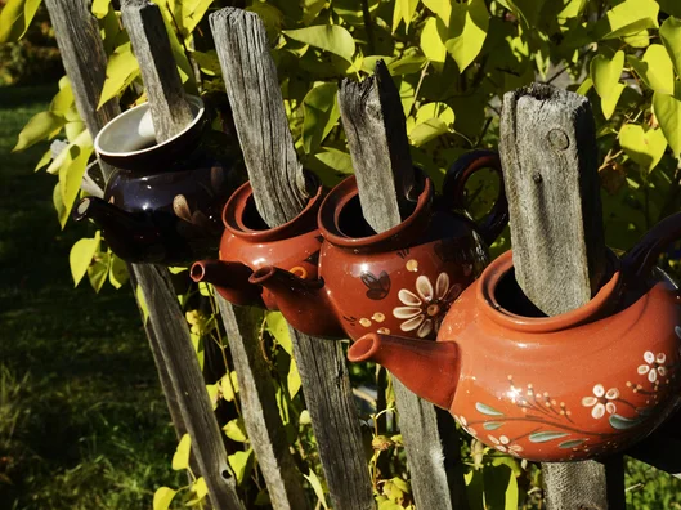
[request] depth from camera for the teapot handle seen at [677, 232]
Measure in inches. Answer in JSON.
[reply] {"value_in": 37.0}
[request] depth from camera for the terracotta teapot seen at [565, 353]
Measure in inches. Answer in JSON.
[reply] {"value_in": 36.1}
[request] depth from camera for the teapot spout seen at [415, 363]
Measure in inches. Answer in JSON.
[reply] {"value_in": 37.3}
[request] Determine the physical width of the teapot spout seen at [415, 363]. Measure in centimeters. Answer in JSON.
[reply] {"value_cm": 3.3}
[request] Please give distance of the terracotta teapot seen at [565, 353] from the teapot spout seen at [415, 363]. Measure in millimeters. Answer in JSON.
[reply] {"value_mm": 103}
